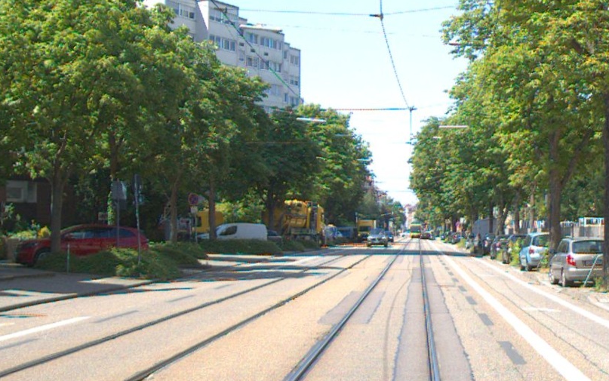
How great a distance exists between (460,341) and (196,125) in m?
32.2

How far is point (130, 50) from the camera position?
39469 mm

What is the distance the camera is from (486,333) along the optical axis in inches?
702

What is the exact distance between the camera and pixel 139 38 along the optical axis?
134ft

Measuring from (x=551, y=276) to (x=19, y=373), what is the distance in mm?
28359

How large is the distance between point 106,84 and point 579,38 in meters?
18.3

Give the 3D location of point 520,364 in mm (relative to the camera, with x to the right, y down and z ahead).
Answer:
(2452, 1896, 13681)

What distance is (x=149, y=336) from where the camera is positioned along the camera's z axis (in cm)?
1748

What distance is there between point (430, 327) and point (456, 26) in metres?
25.4

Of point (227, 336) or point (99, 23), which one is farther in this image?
point (99, 23)

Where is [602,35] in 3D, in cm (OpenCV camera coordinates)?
(706, -354, 2848)

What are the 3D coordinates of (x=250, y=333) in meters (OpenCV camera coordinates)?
(-0.79, 2.00, 18.02)

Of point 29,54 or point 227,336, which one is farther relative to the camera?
point 29,54

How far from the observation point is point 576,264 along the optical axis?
35.8 meters

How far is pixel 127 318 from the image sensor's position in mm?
21189

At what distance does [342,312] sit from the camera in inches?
893

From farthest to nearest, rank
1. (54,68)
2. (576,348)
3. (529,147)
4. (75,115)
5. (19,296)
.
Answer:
1. (529,147)
2. (75,115)
3. (54,68)
4. (19,296)
5. (576,348)

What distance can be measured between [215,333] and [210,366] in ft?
14.6

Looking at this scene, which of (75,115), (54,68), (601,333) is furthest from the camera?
(75,115)

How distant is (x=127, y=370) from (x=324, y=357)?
8.18 ft

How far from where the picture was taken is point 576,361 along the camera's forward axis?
46.9 feet

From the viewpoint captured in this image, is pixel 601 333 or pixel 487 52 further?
pixel 487 52

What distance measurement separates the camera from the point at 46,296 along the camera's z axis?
28.4 metres
